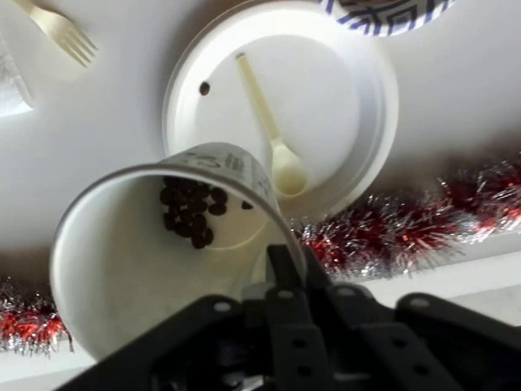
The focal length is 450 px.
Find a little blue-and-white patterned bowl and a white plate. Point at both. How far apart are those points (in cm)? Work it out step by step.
Little blue-and-white patterned bowl: pixel (375, 17), depth ≈ 38.5 cm
White plate: pixel (323, 69), depth ≈ 42.7 cm
Offset across the image ≈ 4.5 cm
Depth offset = 42.7 − 38.5 = 4.2 cm
Total distance = √(offset across the image² + depth offset²) = √(4.5² + 4.2²) = 6.2 cm
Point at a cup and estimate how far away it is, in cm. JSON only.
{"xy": [131, 272], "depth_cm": 20.1}
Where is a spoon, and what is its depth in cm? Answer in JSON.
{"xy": [290, 179], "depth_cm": 46.6}
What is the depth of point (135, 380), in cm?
9.3
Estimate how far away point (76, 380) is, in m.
0.094
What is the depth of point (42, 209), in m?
0.481
